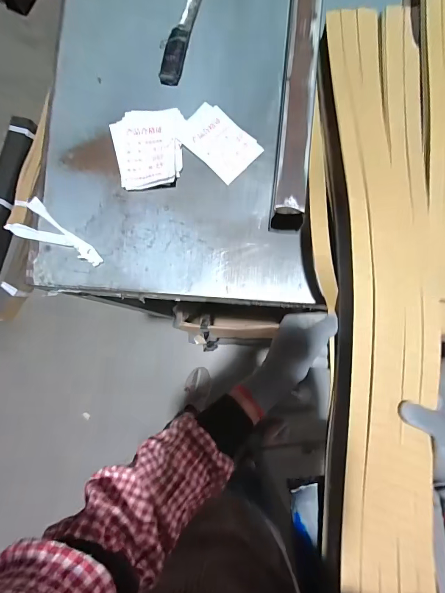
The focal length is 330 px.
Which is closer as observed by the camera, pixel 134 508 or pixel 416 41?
pixel 134 508

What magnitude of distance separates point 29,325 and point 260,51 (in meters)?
1.34

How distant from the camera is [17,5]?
1.839 ft

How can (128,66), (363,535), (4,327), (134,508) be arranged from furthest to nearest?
(4,327) > (128,66) > (363,535) > (134,508)

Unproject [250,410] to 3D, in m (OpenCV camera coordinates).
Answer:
(0.032, 0.126, 0.363)

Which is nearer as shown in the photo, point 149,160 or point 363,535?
point 363,535

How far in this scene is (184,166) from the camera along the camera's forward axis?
20.36 inches

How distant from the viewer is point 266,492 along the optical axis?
760mm

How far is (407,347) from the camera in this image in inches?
14.10

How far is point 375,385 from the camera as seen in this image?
34.2 centimetres

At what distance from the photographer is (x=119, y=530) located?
270 mm

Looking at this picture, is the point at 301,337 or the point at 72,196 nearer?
the point at 301,337

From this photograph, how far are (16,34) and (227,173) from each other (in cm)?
131.0

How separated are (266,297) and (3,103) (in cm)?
196.5

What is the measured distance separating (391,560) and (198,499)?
219 millimetres

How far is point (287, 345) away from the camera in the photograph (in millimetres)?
379

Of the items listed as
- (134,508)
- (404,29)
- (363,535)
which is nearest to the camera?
(134,508)

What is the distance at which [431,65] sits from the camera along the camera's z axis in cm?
43.5

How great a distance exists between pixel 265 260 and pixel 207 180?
0.15 metres

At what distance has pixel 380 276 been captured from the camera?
35.4 cm

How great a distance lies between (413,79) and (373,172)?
167 mm

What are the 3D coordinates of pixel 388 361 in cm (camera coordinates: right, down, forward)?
(18.2, 7.2, 35.2)

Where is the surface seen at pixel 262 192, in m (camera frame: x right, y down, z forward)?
(0.061, -0.153, 0.503)
